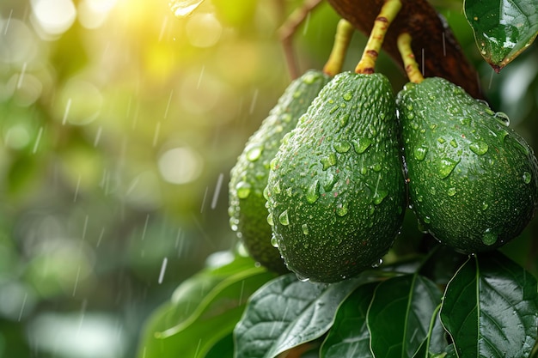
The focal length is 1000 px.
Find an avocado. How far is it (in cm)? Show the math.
Position in the image: (339, 181)
Endpoints: (318, 281), (361, 75)
Size in the image = √((361 - 318)² + (281 - 75)²) = 210 px
True size ≈ 10.0 cm
Distance = focal length · true size / size in the image = 1000 · 10.0 / 210 = 47.6 cm
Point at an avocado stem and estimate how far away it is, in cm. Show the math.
Position in the image: (339, 48)
Endpoints: (331, 75), (347, 21)
Size in the image = √((347 - 331)² + (75 - 21)²) = 56 px
True size ≈ 3.2 cm
Distance = focal length · true size / size in the image = 1000 · 3.2 / 56 = 57.1 cm
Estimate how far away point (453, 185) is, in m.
0.464
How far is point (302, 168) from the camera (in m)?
0.469
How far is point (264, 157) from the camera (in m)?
0.519
